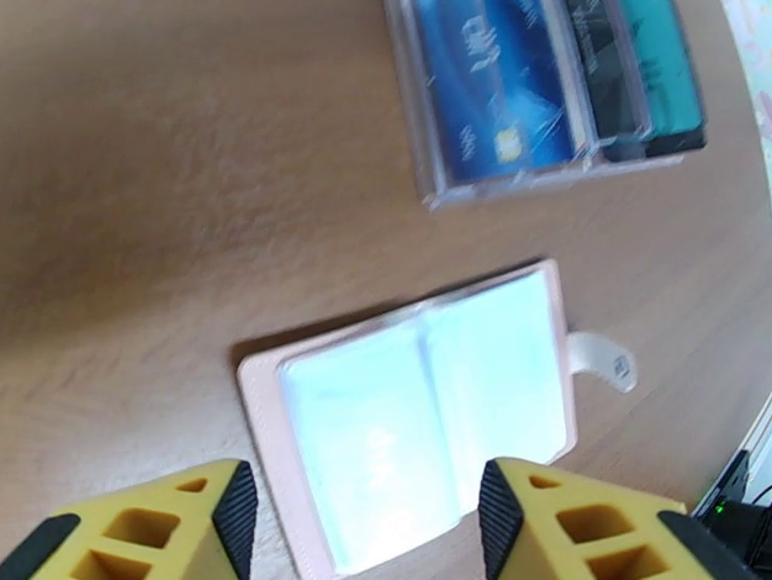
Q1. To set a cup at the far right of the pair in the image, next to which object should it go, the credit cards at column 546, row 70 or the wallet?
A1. the credit cards

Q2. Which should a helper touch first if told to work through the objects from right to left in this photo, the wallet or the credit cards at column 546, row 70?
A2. the credit cards

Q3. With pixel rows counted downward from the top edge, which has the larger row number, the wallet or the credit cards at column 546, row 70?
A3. the wallet

